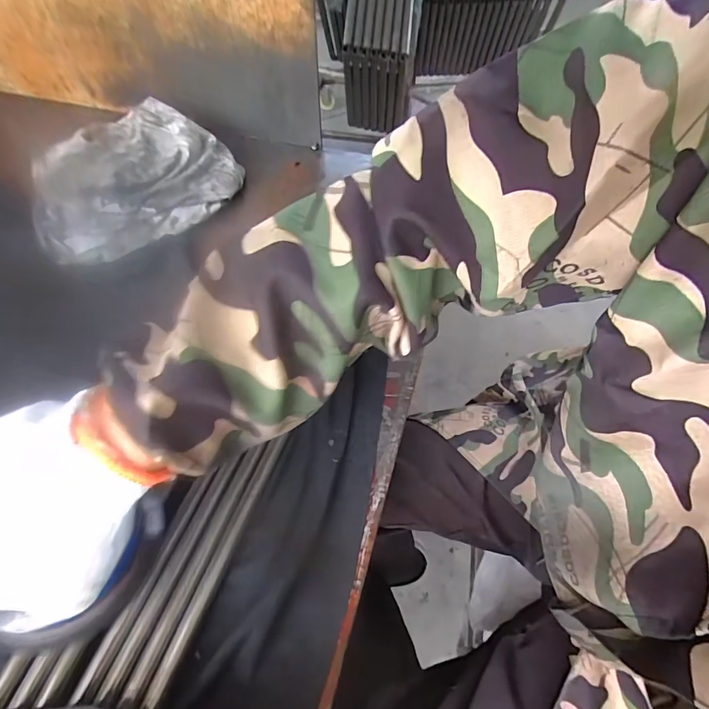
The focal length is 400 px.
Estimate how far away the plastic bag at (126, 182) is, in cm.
50.0
